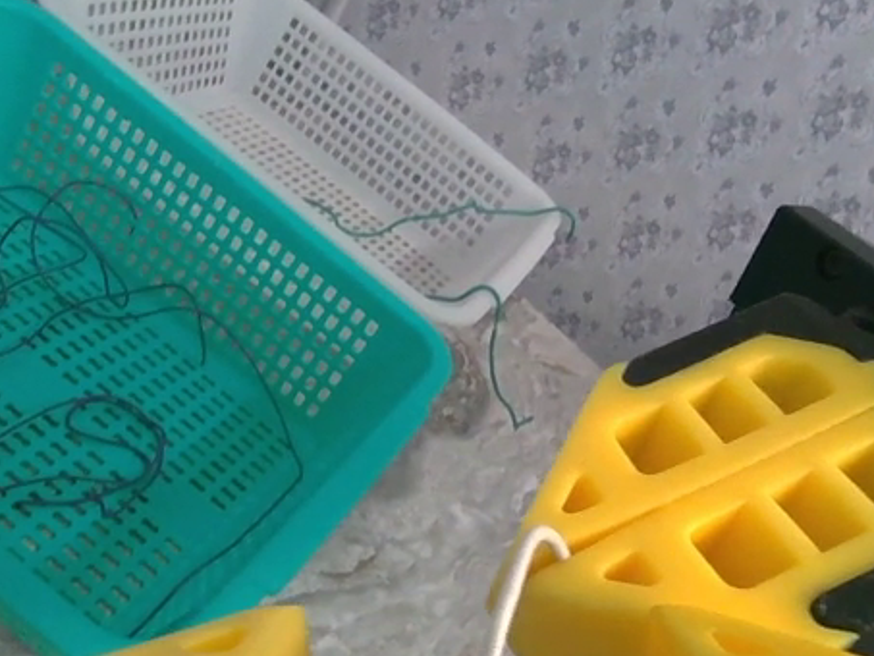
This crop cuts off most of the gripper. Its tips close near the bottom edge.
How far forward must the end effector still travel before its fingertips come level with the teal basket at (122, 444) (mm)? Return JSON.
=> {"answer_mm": 270}
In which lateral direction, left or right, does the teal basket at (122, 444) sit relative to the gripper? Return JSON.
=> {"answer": "left"}
